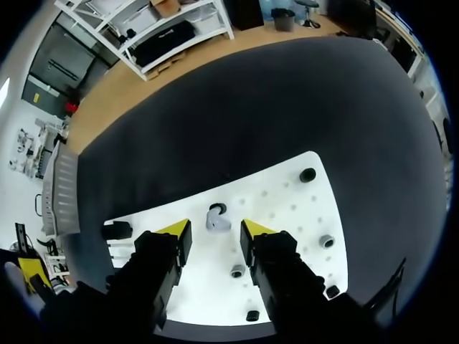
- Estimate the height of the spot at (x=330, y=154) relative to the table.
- Approximately 0.0 centimeters.
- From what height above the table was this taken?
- Approximately 13.8 centimeters.
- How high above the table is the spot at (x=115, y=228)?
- Approximately 2.8 centimeters.
